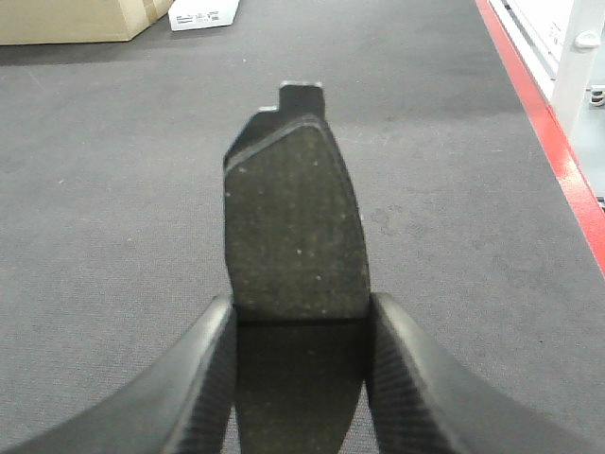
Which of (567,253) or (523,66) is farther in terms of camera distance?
(523,66)

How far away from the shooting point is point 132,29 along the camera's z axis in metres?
1.043

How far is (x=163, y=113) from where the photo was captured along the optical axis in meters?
0.744

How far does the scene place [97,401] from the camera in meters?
0.359

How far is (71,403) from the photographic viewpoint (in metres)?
0.364

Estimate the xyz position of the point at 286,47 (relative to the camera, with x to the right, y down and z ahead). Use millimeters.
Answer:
(-32, -320, 914)

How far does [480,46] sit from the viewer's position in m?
0.810

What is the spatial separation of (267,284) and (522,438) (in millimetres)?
64

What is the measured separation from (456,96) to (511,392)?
463 millimetres

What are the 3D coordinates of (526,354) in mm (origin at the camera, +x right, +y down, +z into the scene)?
(166, 106, 351)

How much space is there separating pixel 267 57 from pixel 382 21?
0.869 ft

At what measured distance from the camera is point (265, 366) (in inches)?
4.63

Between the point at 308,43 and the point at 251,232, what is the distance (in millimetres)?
876

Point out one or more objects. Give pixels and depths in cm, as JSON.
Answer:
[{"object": "belt", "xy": [113, 189], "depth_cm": 58.8}]

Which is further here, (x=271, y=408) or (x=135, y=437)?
(x=271, y=408)

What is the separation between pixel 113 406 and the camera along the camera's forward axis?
7.4 cm

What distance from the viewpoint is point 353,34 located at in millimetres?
930

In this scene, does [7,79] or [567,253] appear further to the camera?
[7,79]
